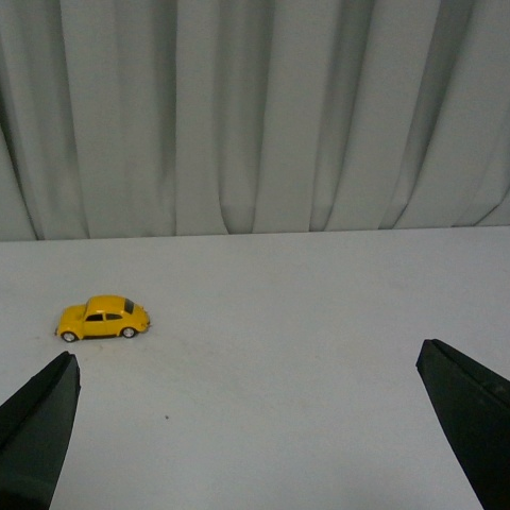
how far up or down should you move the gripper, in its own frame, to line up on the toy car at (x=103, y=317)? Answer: Down: 0.217 m.
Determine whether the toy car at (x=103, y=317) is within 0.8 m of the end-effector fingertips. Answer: Yes.
